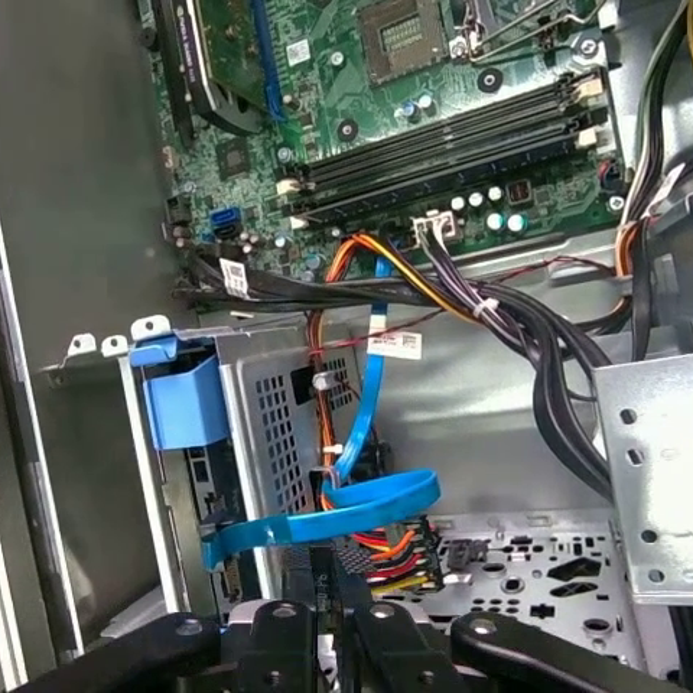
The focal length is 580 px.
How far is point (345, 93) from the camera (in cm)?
31.1
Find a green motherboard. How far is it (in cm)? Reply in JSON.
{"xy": [394, 90], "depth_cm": 30.0}
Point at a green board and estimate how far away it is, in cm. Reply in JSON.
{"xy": [227, 169], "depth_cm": 34.5}
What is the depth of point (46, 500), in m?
0.223
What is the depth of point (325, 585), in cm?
13.5
